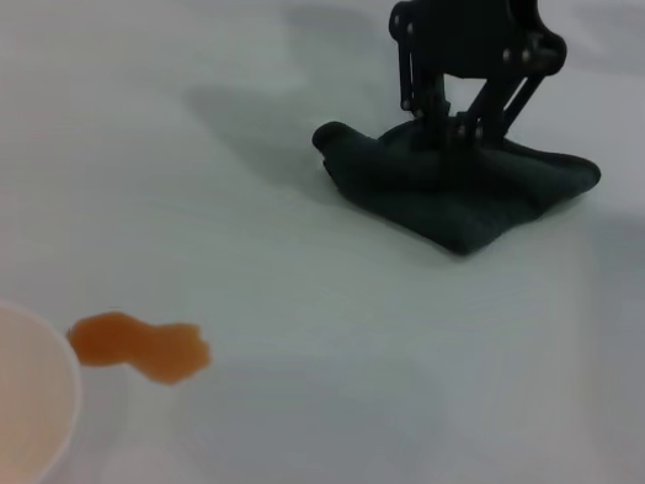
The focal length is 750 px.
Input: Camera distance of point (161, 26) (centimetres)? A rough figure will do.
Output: 51 centimetres
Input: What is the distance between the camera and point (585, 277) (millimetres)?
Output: 367 millimetres
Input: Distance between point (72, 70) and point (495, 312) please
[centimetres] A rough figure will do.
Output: 29 centimetres
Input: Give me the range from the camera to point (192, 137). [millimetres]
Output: 419 millimetres
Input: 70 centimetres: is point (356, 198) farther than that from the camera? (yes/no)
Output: no
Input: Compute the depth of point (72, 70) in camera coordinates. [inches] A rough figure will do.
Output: 18 inches
